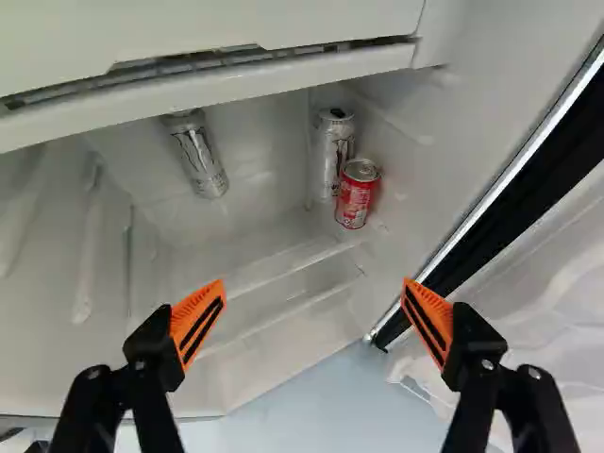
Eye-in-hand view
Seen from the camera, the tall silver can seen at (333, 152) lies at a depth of 33 cm.
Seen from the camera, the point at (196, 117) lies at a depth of 32 cm.
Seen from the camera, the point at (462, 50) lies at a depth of 19 cm.
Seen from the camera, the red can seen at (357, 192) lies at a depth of 32 cm.
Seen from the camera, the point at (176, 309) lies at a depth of 14 cm.
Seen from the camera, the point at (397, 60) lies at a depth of 18 cm.
